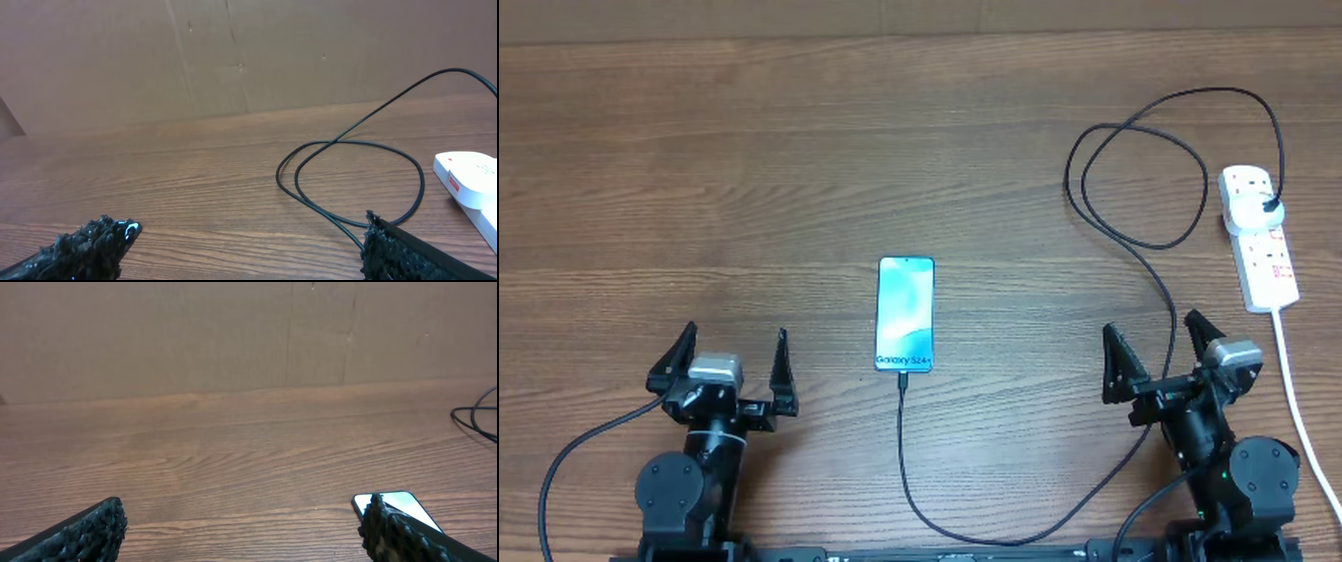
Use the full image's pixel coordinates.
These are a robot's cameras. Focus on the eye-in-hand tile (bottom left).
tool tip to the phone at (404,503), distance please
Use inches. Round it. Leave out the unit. 11
